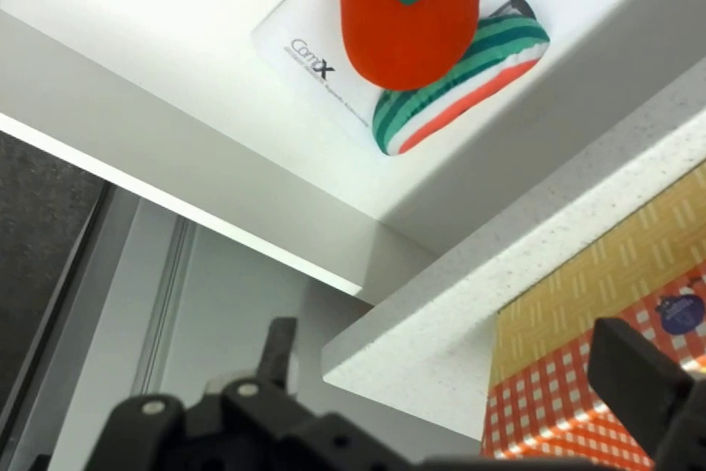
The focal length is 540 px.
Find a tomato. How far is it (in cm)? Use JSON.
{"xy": [409, 41], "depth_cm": 31.3}
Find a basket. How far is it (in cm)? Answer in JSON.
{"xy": [644, 258], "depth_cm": 26.3}
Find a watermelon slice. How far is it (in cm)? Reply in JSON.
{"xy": [461, 92], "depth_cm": 36.3}
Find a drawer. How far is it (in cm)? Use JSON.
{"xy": [179, 140], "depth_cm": 41.3}
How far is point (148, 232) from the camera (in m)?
0.517
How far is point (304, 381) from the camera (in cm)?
52.0
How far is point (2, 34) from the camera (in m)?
0.360
